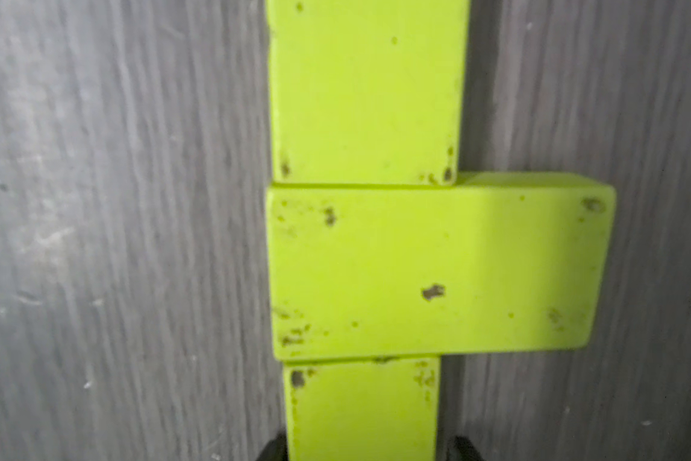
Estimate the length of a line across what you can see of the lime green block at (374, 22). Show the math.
True size ≈ 2.9 cm
Edge pixels: (268, 22), (467, 22)
Apparent size = 467 − 268 = 199 px
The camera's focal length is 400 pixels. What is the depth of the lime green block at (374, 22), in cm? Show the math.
Depth = focal length × true size / apparent size = 400 × 2.9 / 199 = 5.8 cm
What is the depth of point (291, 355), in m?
0.07
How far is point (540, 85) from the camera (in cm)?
7.6
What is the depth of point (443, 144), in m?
0.07
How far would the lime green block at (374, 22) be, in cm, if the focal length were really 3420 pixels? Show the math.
Depth = focal length × true size / apparent size = 3420 × 2.9 / 199 = 49.8 cm
